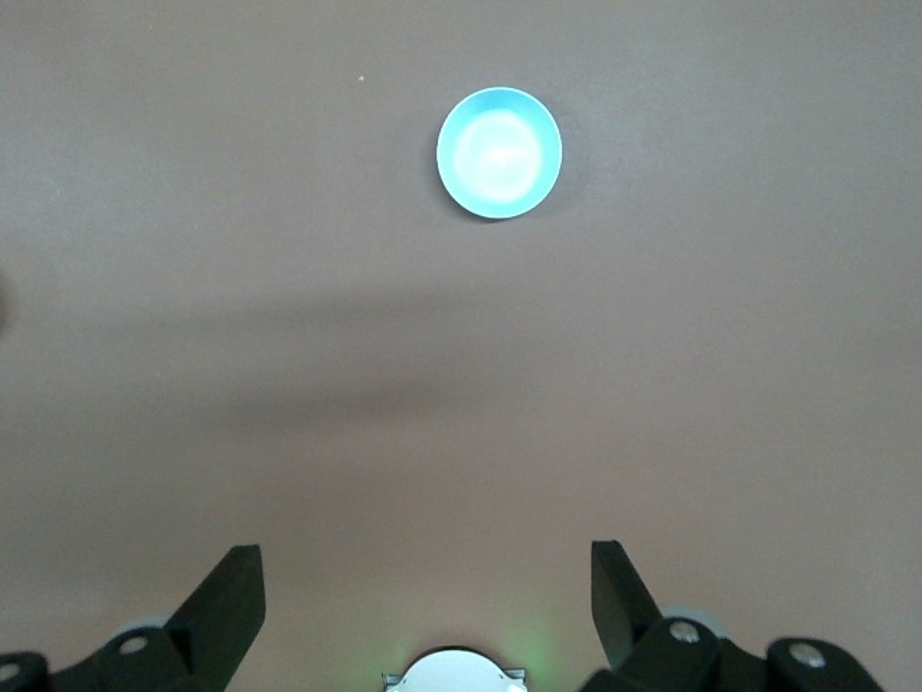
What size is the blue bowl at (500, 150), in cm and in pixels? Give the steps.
Real size ≈ 12.5 cm
Edges: (454, 198), (545, 107)
Apparent size = sqrt((545 - 454)^2 + (198 - 107)^2) = 129 px
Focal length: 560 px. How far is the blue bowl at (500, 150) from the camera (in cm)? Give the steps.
Distance = focal length * real size / apparent size = 560 * 12.5 / 129 = 54.3 cm
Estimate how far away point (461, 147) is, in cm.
56.5
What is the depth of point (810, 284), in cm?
59.2
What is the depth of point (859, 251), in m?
0.58
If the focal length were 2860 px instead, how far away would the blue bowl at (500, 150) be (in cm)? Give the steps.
Distance = focal length * real size / apparent size = 2860 * 12.5 / 129 = 277.1 cm
